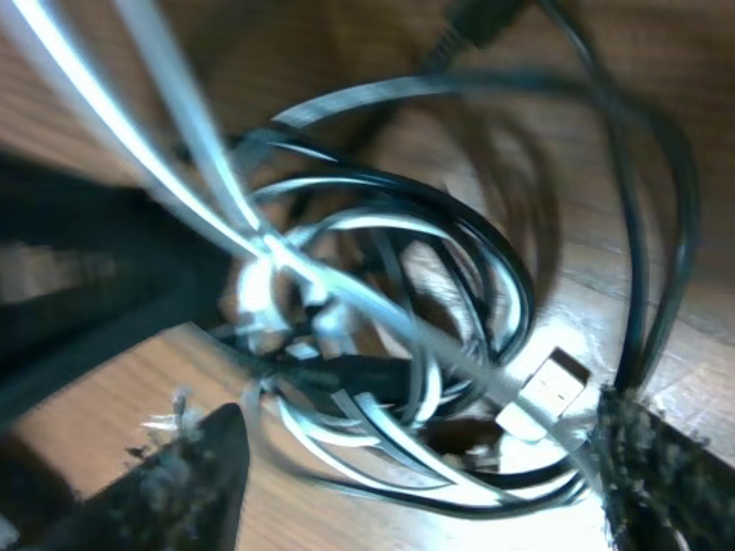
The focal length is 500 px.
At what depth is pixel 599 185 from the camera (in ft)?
0.383

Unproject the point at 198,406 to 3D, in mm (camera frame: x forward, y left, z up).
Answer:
(222, 73, -57)

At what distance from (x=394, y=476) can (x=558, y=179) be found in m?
0.112

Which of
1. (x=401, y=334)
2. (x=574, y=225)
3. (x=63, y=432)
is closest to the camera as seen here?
(x=574, y=225)

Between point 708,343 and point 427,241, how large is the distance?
2.97 inches

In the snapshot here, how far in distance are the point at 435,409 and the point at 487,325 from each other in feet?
0.097

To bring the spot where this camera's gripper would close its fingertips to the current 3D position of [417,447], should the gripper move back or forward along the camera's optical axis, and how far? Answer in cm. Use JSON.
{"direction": "forward", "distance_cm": 5.5}

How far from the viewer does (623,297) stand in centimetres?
11.9

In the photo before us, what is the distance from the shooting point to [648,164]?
11.0 cm

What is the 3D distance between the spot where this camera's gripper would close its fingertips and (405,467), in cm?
7.6

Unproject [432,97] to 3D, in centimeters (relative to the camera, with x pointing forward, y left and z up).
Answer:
(13.5, -1.8, 4.9)

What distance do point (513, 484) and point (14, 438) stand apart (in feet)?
1.077

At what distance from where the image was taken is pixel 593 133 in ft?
0.378

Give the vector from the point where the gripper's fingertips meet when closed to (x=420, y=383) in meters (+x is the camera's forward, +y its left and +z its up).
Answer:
(0.047, -0.008, 0.004)

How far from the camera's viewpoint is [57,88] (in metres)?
0.227

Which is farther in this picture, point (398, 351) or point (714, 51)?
point (398, 351)

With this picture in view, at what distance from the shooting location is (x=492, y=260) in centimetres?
13.2

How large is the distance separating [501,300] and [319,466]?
0.101 meters

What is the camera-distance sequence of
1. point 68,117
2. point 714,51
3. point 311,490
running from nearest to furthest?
1. point 714,51
2. point 311,490
3. point 68,117

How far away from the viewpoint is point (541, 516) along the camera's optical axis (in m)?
0.144

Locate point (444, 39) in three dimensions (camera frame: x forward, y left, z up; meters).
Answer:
(0.130, -0.021, 0.063)

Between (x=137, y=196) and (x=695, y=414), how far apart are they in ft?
0.467

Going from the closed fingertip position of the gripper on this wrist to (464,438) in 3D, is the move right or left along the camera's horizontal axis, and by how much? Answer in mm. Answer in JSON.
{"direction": "right", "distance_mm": 23}

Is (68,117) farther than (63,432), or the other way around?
(63,432)

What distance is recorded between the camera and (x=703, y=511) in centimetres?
5.7

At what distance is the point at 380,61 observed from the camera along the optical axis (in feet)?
0.464

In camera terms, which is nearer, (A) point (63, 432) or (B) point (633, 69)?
(B) point (633, 69)
